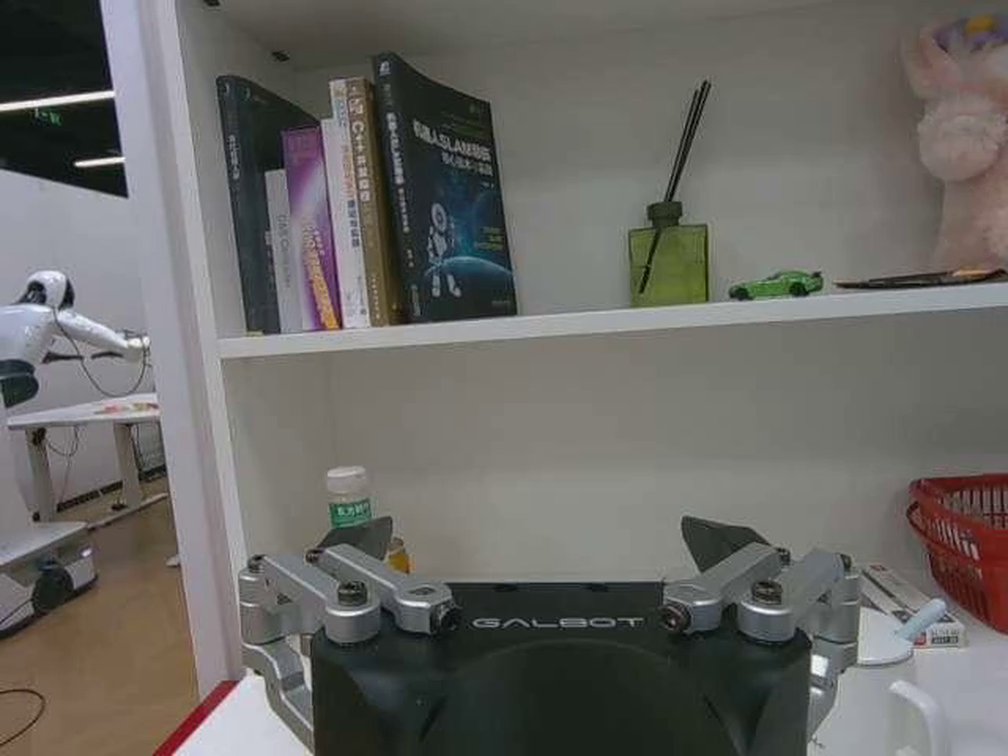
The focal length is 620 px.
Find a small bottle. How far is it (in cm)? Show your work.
Pixel: (344, 481)
Edges: (329, 498), (368, 495)
Size in the image = sqrt((368 - 329)^2 + (498 - 495)^2) = 39 px
Physical size ≈ 3.8 cm
Depth = focal length * physical size / size in the image = 620 * 3.8 / 39 = 60.4 cm
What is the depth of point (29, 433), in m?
3.355
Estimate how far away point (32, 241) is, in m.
4.002
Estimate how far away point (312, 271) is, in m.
0.629
